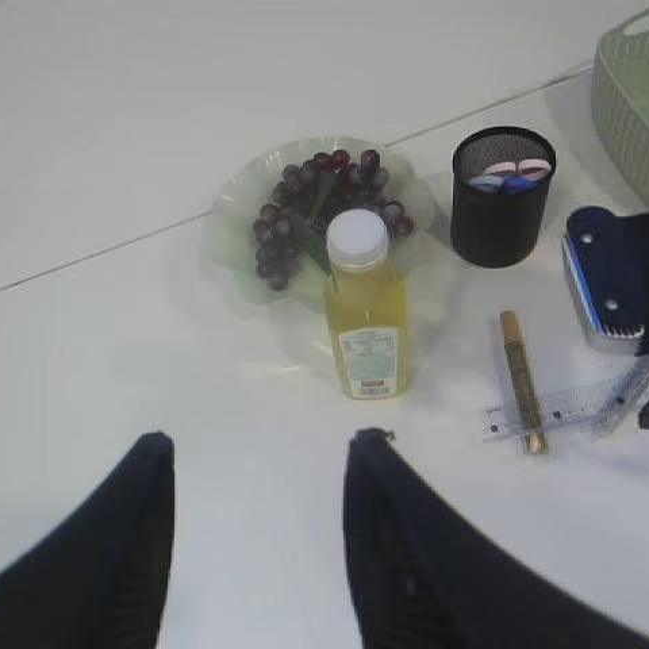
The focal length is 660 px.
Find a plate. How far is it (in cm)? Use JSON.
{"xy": [233, 237], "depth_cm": 67.6}
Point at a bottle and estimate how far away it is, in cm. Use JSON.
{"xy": [365, 311], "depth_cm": 47.3}
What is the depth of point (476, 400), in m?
0.565
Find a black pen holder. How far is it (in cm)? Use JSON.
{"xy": [502, 203], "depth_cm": 55.5}
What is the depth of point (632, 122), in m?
0.593
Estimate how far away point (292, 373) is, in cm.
61.6
